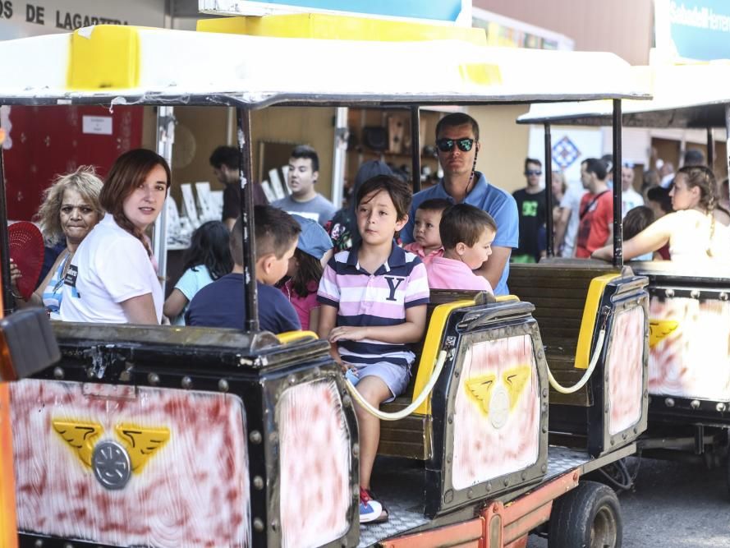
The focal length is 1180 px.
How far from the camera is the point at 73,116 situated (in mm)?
8182

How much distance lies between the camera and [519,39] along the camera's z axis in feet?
48.4

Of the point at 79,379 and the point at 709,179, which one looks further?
the point at 709,179

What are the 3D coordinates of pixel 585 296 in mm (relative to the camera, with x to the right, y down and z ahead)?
(1107, 111, 5925)

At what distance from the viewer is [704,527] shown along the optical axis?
6.32 meters

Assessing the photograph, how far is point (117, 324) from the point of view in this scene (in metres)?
3.55

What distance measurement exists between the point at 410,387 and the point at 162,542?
1440 mm

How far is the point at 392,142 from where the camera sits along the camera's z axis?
13112 mm

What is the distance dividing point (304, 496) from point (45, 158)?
518cm

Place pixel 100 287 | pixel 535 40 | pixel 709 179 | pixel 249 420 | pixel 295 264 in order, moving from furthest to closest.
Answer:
pixel 535 40 > pixel 709 179 > pixel 295 264 > pixel 100 287 > pixel 249 420

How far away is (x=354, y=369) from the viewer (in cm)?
443

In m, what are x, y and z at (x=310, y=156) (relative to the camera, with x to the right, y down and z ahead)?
(-0.39, -0.83, 8.39)

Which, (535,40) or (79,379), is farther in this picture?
(535,40)

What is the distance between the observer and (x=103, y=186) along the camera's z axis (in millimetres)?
4037

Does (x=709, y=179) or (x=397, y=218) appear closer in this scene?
(x=397, y=218)

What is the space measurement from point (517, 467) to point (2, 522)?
2.22 metres

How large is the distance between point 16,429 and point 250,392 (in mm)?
860

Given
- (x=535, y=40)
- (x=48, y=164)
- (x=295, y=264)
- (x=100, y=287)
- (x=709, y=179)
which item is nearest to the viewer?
(x=100, y=287)

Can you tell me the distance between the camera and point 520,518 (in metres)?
4.62

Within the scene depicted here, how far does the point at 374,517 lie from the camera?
155 inches

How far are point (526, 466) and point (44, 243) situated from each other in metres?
2.29

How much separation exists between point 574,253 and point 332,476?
830cm

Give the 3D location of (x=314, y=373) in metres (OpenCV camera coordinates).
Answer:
(-0.15, 0.29, 3.43)
